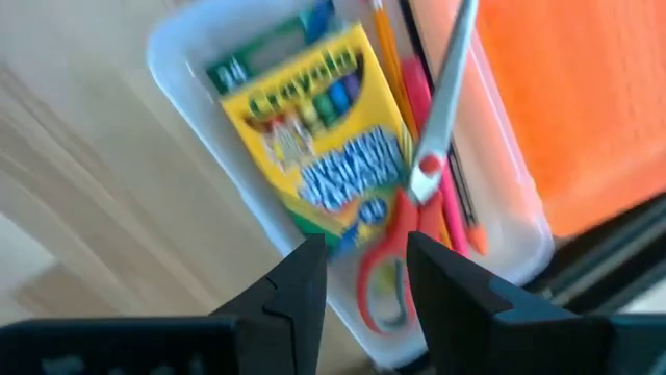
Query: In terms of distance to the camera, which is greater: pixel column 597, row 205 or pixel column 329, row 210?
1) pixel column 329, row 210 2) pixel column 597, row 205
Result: 2
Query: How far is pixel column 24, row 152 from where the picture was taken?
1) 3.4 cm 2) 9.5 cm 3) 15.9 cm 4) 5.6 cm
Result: 3
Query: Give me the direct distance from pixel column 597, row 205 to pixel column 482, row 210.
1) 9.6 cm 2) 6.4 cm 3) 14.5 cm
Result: 1
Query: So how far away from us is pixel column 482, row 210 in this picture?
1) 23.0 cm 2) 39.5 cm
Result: 1
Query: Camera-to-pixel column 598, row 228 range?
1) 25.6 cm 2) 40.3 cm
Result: 1
